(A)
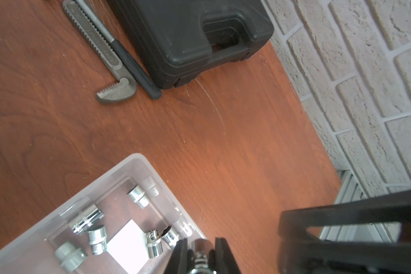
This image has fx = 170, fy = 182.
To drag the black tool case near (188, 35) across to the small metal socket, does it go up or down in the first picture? Down.
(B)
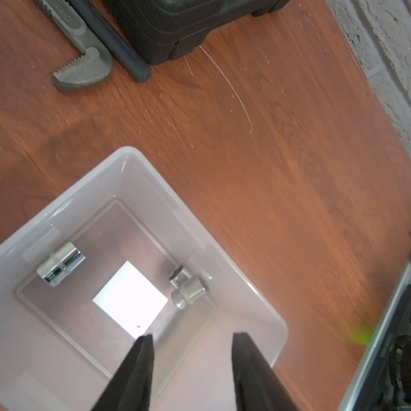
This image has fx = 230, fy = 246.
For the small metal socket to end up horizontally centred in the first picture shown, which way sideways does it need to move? Right.
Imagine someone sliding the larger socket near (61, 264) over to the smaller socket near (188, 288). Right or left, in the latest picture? Right.
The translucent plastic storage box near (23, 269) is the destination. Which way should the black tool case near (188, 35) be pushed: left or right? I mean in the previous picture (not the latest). Left.
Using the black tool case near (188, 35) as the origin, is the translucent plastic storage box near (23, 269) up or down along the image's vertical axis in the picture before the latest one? Down.
